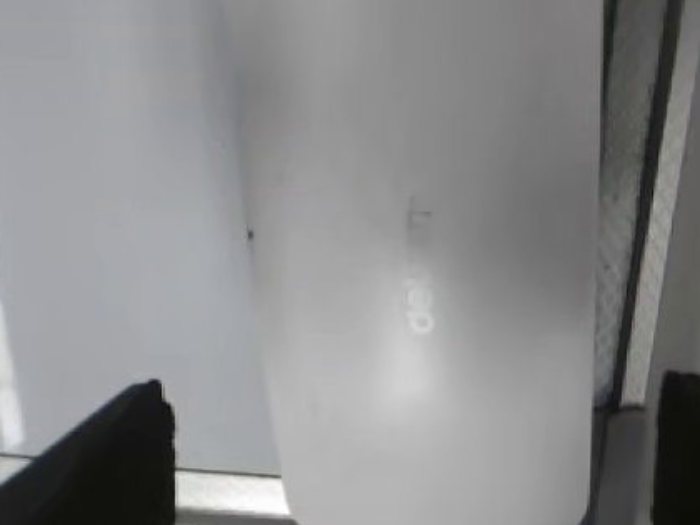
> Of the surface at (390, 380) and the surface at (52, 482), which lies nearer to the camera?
The surface at (52, 482).
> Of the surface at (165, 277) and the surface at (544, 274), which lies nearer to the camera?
The surface at (544, 274).
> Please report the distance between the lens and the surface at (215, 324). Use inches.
Approximately 8.1 inches.
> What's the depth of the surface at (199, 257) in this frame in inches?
Approximately 7.9 inches.
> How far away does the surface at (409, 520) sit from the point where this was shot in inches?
Approximately 7.4 inches.
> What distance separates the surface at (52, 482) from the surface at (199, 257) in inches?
Approximately 4.4 inches.
